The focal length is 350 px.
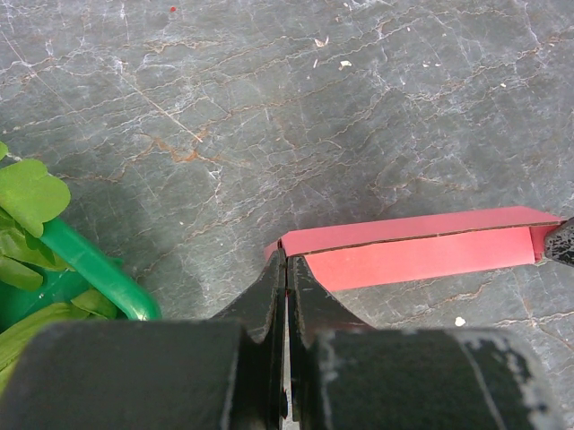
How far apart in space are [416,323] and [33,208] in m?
0.227

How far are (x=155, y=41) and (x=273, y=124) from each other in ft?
0.335

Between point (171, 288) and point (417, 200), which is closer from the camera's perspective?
point (171, 288)

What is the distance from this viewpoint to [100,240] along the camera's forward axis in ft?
0.717

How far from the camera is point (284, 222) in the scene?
23.6 centimetres

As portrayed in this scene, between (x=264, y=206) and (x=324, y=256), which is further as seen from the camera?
(x=264, y=206)

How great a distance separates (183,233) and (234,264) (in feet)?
0.126

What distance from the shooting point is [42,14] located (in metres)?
0.239

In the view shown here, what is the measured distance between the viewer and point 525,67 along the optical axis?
0.936 ft

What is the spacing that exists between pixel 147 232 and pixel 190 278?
0.132ft

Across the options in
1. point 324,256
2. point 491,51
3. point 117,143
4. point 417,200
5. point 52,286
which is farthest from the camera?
point 491,51

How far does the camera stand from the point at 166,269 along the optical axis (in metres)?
0.221

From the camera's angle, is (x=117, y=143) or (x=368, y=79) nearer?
(x=117, y=143)

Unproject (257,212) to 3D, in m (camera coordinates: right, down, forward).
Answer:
(-0.023, -0.002, 0.235)

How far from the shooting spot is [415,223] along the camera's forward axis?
16.7 cm

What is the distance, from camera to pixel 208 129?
0.240 meters

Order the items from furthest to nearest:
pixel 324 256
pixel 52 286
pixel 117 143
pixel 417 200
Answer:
1. pixel 417 200
2. pixel 117 143
3. pixel 52 286
4. pixel 324 256

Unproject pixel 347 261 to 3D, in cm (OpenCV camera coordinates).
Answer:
(2.4, 2.0, 15.6)

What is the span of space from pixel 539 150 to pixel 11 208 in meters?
0.343

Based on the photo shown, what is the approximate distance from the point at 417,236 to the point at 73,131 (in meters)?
0.221

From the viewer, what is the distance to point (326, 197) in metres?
0.243

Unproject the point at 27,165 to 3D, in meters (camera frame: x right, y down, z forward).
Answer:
(-0.121, -0.023, 0.159)

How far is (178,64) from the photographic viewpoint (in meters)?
0.246
